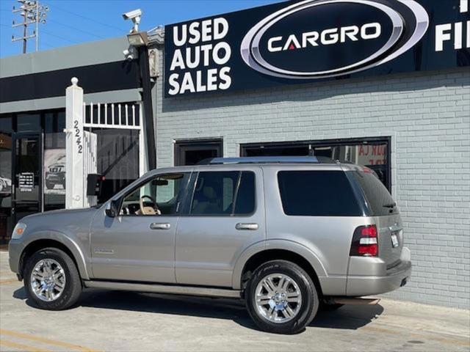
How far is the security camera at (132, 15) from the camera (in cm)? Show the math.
Edge pixels: (122, 16), (142, 13)
Physical size: about 41.0 cm
Apparent size = sqrt((142 - 122)^2 + (16 - 13)^2) = 20 px
Focal length: about 560 px
Depth = focal length * physical size / apparent size = 560 * 41.0 / 20 = 1148.0 cm
